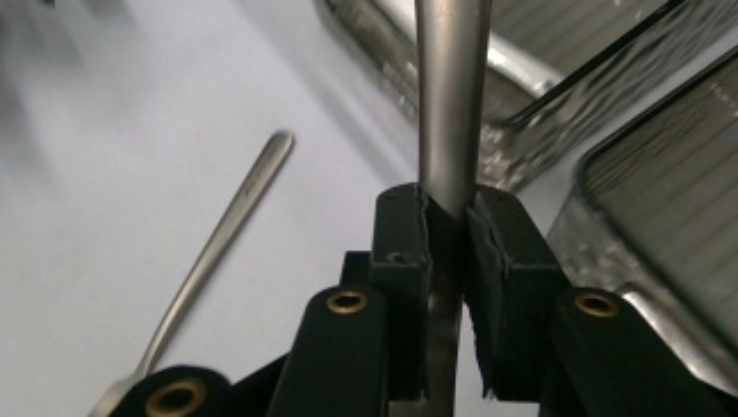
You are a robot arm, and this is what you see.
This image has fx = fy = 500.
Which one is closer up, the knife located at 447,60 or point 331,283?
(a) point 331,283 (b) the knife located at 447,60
b
